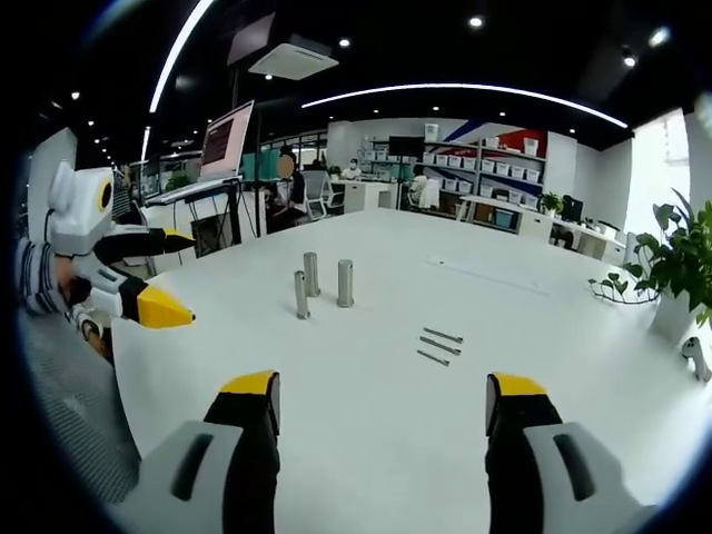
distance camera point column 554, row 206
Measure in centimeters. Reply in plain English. In camera coordinates, point column 554, row 206 has a depth of 230.6 centimeters.
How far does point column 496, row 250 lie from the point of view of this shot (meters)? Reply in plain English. The z-distance from the camera to point column 496, row 250 is 0.629 meters.
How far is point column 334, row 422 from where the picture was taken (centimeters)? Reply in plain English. Seen from the camera, point column 334, row 422 lies at a depth of 16.3 centimeters.
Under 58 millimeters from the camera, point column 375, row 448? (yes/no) no
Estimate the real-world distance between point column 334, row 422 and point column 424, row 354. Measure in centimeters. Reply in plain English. distance from point column 334, row 422 to point column 424, row 354 is roughly 12.6 centimeters
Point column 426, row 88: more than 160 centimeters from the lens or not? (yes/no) yes
